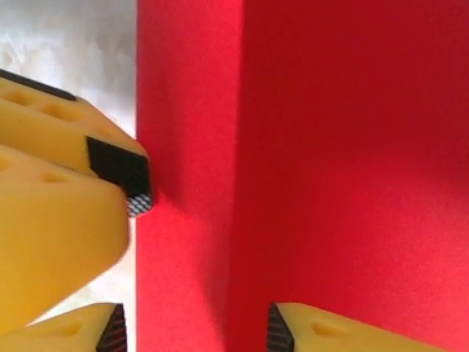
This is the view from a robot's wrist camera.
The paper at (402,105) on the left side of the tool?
No.

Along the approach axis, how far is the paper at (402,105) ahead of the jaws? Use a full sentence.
In the gripper's forward direction, the gap from the tips to the paper at (402,105) measures 1.7 inches.

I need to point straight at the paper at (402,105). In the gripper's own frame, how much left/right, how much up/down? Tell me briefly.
Move 1.9 inches to the right and 1.0 inches up.

